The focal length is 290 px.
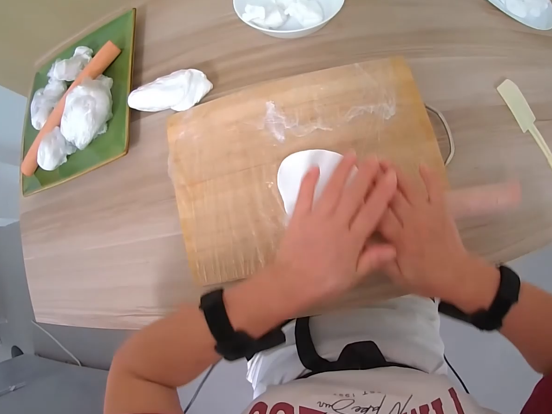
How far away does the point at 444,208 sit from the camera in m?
0.25

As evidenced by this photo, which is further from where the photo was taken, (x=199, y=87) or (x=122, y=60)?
(x=122, y=60)

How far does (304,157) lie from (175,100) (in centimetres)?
17.6

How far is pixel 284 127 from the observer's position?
31.7 centimetres

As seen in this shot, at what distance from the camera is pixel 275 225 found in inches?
12.22

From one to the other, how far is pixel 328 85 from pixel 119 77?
314 mm

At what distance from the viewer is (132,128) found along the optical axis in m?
0.37

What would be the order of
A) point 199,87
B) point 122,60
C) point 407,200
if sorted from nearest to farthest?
point 407,200 < point 199,87 < point 122,60

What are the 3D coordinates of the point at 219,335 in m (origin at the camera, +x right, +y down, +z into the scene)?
(-0.052, 0.116, 0.237)

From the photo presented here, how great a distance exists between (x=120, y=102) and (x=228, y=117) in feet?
0.59

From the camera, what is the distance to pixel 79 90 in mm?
309

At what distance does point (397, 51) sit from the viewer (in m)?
0.31

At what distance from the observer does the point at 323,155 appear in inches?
11.87

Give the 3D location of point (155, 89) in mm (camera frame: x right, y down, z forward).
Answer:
(-156, -148, 320)

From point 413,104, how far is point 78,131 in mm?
444

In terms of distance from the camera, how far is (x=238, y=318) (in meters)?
0.24

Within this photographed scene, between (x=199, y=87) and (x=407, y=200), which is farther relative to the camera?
(x=199, y=87)

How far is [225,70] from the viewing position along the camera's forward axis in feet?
1.14

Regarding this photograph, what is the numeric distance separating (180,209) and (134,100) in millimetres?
161

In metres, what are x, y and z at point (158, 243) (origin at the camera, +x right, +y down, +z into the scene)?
(-0.149, 0.047, 0.342)

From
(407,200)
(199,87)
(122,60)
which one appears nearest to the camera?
(407,200)

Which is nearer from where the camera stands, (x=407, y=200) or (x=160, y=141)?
(x=407, y=200)

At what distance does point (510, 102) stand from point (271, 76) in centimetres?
33.9
